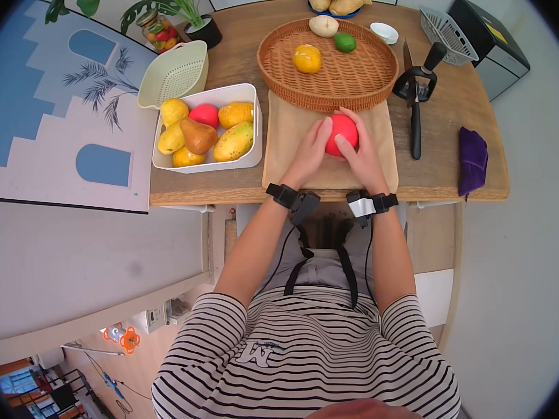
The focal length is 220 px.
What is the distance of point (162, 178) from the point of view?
51.6 cm

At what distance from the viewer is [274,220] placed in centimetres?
38.2

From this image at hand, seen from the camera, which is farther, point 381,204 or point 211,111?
point 211,111

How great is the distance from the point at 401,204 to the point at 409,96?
1.093 feet

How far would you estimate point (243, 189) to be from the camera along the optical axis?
1.580 ft

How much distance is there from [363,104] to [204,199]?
1.384 feet

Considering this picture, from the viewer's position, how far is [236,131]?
16.09 inches

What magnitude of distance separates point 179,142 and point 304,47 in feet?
1.18

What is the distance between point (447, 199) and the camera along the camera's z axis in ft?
1.34

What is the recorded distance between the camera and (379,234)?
1.213ft

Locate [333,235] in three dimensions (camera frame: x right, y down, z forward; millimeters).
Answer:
(274, 134, 1070)

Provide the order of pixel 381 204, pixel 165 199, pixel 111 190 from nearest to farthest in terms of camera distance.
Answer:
pixel 381 204 → pixel 111 190 → pixel 165 199

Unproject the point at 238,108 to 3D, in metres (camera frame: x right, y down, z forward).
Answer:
(-0.089, -0.222, 0.429)

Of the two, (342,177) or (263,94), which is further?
(263,94)

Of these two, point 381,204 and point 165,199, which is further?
point 165,199

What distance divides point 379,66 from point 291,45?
0.813 feet

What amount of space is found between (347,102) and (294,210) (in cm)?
24.5

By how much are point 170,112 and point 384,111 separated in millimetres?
478

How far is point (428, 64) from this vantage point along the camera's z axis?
1.006 ft

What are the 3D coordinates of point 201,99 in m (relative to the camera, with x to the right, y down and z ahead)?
(-0.180, -0.255, 0.428)

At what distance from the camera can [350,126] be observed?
34.6cm

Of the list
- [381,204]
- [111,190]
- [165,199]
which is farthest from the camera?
[165,199]

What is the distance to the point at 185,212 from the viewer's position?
1041 mm
